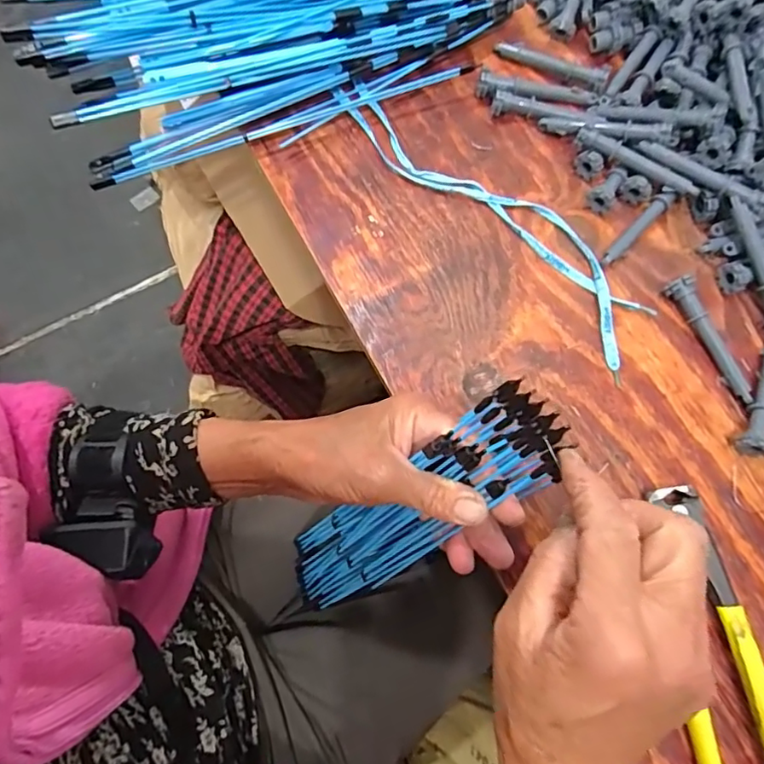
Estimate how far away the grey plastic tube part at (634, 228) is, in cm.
40.5
